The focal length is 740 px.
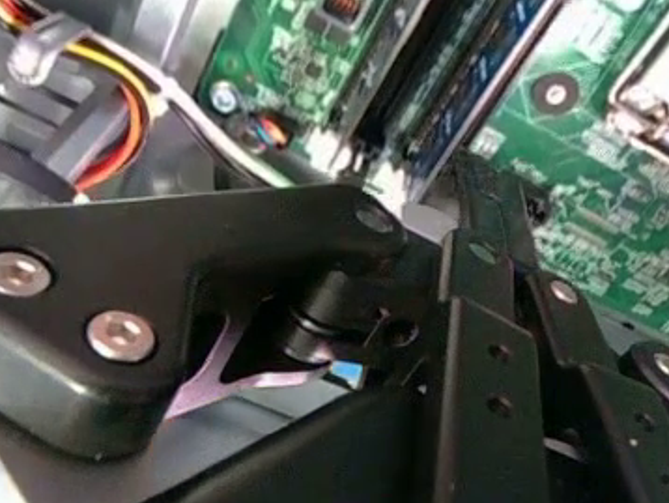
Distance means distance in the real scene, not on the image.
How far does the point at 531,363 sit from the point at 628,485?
0.020 m

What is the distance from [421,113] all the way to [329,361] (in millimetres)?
95

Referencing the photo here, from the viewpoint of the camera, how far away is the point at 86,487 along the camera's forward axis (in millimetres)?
74

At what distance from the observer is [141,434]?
0.077 m

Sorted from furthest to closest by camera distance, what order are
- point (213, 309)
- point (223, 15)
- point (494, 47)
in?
point (223, 15)
point (494, 47)
point (213, 309)

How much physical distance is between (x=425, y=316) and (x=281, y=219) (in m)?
0.025

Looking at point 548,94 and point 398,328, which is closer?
point 398,328

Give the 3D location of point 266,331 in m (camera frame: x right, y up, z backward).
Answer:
(-0.010, -0.012, -0.114)

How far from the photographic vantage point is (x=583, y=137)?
7.52 inches

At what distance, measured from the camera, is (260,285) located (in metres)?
0.104

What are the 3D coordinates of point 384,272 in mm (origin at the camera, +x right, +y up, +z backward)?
(8, -3, -117)

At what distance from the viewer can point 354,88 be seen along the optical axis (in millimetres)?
184

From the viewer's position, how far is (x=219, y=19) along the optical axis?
0.637 ft

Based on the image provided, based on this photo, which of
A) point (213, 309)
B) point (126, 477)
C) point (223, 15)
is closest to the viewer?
point (126, 477)

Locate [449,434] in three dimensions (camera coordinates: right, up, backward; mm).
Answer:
(12, -19, -77)

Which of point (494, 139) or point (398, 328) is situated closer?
point (398, 328)

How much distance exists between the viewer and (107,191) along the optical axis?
0.228m

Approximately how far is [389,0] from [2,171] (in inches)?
3.51

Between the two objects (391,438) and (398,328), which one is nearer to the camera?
(391,438)

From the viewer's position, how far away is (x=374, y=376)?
0.376 ft

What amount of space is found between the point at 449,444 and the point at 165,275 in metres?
0.038

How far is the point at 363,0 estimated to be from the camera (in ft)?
0.562
